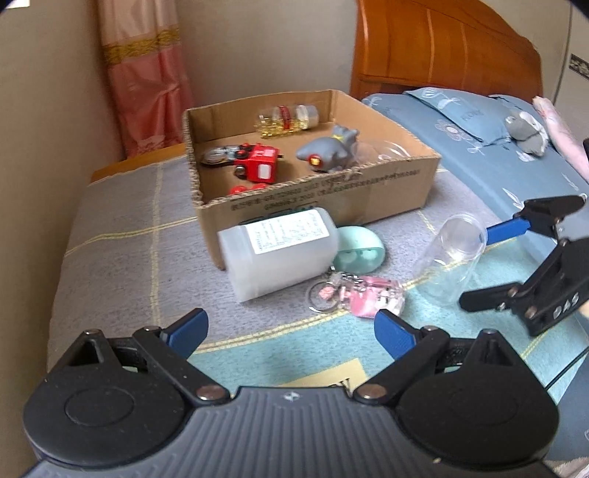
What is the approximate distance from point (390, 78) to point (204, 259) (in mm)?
1095

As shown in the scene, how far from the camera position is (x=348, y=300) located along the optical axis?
0.21m

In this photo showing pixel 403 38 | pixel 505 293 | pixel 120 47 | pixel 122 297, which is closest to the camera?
pixel 505 293

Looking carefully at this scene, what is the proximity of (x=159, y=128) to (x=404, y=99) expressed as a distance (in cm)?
92.1

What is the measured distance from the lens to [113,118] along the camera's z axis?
63.4 centimetres

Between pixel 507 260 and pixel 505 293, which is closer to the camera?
pixel 505 293

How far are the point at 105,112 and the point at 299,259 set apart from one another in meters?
0.75

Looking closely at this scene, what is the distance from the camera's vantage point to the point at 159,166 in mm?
364

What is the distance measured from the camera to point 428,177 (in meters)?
0.27

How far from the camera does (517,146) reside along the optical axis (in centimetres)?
77.5

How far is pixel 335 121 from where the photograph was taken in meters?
0.44

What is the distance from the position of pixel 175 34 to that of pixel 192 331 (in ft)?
2.77

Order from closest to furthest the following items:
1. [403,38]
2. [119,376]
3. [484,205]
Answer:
1. [119,376]
2. [484,205]
3. [403,38]

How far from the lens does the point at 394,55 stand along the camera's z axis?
0.86m

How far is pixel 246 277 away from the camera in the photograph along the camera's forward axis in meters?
0.18

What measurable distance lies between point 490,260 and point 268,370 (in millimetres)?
270

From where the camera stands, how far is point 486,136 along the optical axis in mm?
732

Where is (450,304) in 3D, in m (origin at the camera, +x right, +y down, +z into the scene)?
(0.150, 0.053, 0.224)

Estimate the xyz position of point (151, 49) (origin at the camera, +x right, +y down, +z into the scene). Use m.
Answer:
(-0.365, -0.515, 0.505)

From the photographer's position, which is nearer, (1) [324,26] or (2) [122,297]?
(2) [122,297]

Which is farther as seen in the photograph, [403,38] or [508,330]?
[403,38]

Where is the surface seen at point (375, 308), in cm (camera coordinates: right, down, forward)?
(6.4, 4.7, 19.9)
